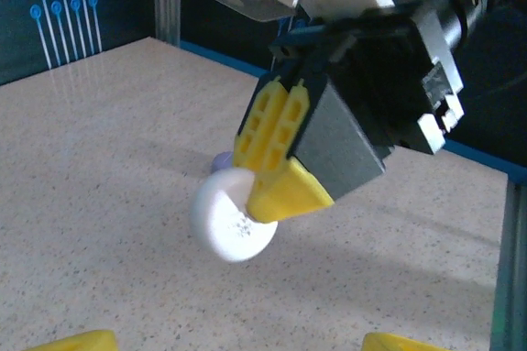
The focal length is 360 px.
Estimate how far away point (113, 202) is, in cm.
39.1
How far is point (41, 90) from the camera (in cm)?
54.6
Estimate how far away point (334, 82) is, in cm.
15.4
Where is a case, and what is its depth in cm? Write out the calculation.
Location: (229, 220)
Edges: (210, 175), (251, 258)
Size in the image = sqrt((251 - 210)^2 + (258 - 175)^2) = 93 px
Physical size ≈ 4.8 cm
Distance = focal length * physical size / size in the image = 360 * 4.8 / 93 = 18.6 cm
